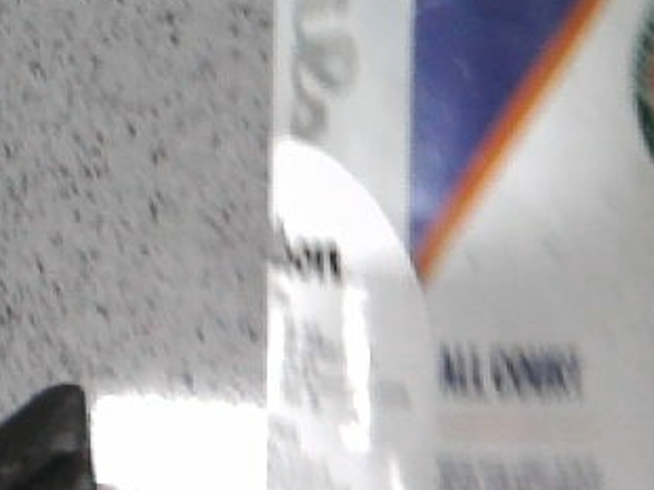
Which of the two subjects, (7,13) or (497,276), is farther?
(7,13)

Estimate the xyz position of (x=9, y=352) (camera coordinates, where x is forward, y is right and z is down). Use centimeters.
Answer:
(26.1, -7.6, 2.5)

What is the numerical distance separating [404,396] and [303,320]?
18mm

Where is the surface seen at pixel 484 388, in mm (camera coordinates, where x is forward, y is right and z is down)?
(127, 19, 17)

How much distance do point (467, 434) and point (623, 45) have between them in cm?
5.3

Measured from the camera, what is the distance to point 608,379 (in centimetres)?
12.8

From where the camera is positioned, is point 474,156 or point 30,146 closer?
point 474,156

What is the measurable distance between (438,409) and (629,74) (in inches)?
1.92

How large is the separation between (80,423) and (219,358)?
13.6 centimetres

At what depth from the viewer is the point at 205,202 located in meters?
0.249

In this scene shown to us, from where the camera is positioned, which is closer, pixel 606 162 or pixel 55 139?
pixel 606 162

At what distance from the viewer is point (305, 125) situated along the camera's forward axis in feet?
0.457

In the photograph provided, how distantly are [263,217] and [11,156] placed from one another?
6.6 centimetres

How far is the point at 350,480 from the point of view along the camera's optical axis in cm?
13.3

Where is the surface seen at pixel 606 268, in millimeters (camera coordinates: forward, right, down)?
(128, 35, 3)

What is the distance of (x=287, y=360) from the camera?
14.1cm

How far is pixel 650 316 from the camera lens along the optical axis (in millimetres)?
130

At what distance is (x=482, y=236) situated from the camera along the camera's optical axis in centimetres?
12.7

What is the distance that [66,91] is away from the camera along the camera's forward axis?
258 mm

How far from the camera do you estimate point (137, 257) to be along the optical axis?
253mm

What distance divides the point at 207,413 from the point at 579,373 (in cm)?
13.7
